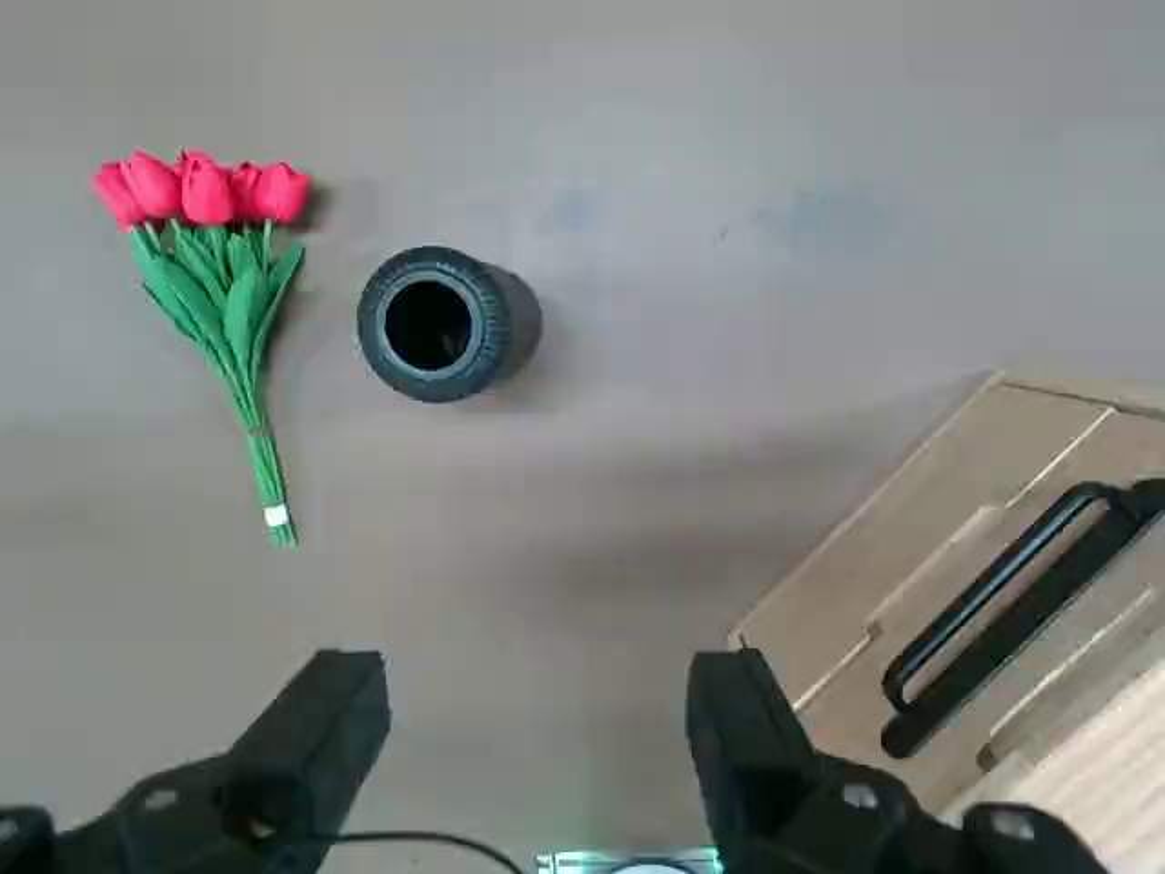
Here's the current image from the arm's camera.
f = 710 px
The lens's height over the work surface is 24 inches.
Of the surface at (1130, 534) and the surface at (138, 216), the surface at (138, 216) is lower.
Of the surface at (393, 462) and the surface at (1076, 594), the surface at (393, 462) is lower.
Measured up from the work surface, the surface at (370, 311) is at 8 inches.
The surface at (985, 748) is 12 inches above the work surface.
